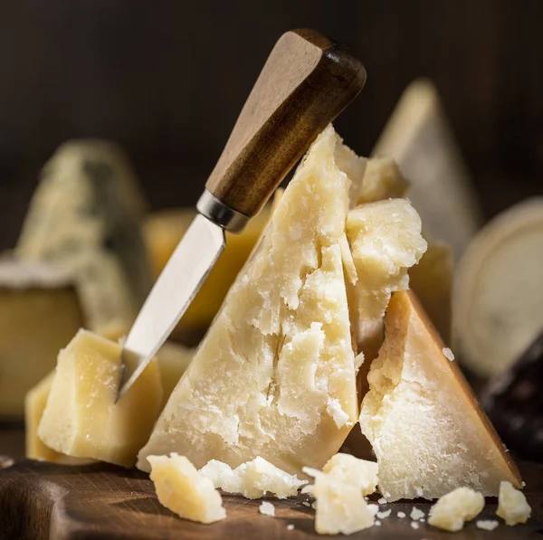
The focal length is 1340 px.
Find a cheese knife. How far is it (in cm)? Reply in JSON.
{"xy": [248, 173], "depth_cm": 40.5}
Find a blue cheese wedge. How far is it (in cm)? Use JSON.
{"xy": [91, 230], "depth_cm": 68.2}
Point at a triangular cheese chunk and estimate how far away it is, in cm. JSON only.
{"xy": [276, 341], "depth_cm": 40.6}
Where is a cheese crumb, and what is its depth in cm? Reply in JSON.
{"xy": [252, 478], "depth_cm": 39.4}
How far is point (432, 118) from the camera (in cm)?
80.3
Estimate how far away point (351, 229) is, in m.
0.406
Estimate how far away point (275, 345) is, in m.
0.406
